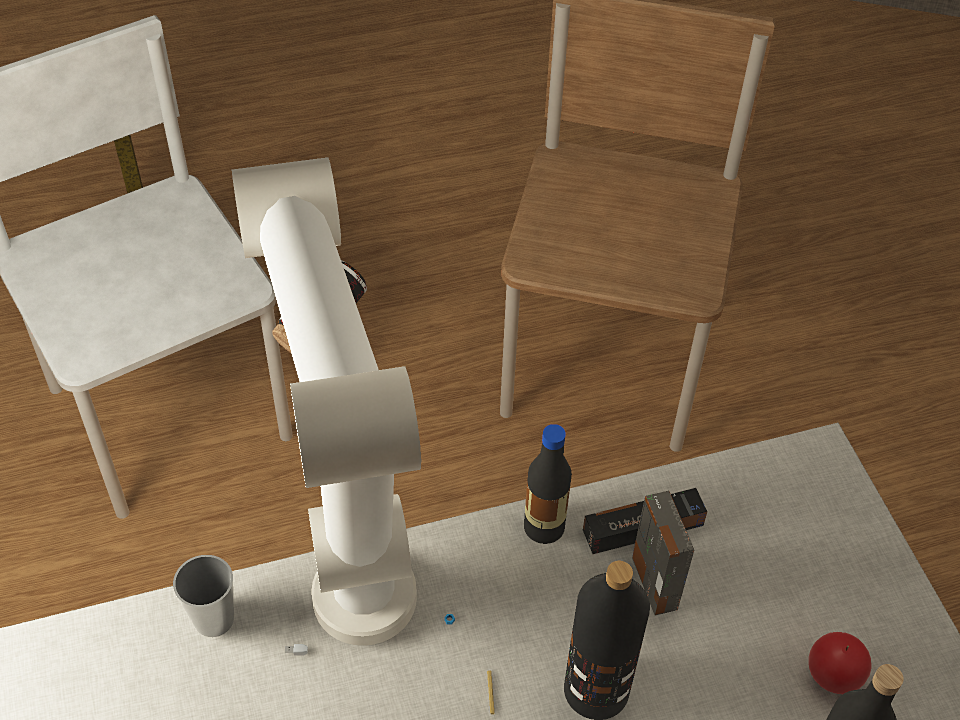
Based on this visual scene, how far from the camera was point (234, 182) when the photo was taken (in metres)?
1.618

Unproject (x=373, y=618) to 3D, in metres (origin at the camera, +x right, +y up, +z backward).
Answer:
(-0.144, -0.350, -1.825)

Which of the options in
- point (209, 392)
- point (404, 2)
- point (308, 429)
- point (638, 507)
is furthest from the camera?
point (404, 2)

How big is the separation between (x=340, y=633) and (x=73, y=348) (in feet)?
3.158

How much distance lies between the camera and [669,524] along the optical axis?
1776 millimetres

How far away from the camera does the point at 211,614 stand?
1777 mm

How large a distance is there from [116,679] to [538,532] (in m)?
0.609

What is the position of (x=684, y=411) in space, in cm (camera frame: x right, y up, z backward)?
(42.8, -10.8, -282.3)

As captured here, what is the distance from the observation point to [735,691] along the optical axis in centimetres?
180.6

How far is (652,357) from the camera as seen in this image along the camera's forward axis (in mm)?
3101

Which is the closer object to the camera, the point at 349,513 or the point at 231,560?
the point at 349,513

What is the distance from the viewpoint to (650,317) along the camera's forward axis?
317.7 centimetres

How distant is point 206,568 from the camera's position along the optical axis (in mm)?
1816

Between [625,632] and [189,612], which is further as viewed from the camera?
[189,612]

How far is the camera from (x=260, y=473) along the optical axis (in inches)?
113.39

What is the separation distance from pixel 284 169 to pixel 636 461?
1478 mm

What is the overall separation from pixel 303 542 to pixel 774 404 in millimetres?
1089
